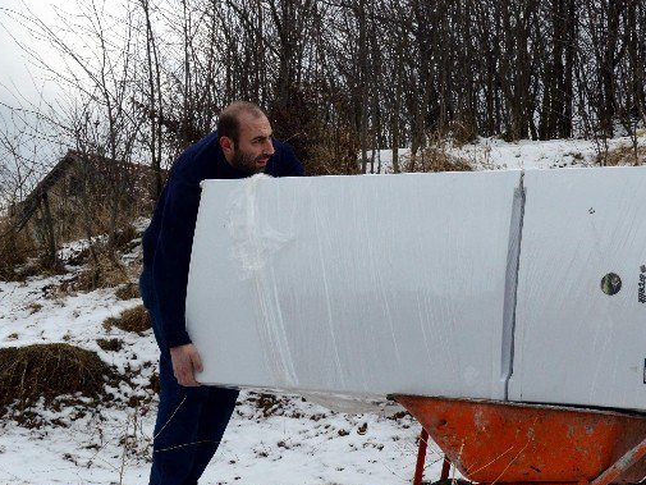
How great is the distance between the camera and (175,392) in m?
4.03

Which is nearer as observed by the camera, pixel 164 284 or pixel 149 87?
pixel 164 284

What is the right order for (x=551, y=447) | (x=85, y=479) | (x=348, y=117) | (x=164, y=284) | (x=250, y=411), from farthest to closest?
(x=348, y=117) → (x=250, y=411) → (x=85, y=479) → (x=164, y=284) → (x=551, y=447)

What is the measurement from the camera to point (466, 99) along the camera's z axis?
12038 millimetres

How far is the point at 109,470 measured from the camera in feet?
21.1

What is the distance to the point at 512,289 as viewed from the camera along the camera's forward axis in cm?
300

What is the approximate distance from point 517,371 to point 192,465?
1.71m

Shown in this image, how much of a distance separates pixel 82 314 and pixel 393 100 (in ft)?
15.4

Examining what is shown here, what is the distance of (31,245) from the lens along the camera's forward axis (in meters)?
10.6

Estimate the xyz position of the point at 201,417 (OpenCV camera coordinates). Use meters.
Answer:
(-0.50, 0.74, 4.19)

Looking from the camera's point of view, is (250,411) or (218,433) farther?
(250,411)

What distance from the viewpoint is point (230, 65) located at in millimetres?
9917

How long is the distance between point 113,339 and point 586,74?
700 cm

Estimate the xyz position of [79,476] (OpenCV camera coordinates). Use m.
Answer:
(-1.47, 1.43, 6.17)

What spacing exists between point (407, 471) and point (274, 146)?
8.76 feet

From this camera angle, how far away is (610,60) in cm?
1095

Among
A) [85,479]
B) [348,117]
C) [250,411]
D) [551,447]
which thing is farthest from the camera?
[348,117]

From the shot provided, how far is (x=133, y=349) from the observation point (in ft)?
25.4

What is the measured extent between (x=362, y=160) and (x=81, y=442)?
3.67 metres

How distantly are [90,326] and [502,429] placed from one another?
5.62 metres

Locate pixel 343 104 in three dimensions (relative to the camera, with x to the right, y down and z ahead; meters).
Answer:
(0.21, -1.40, 9.84)

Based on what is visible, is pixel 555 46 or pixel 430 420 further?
pixel 555 46

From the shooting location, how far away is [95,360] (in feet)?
24.8
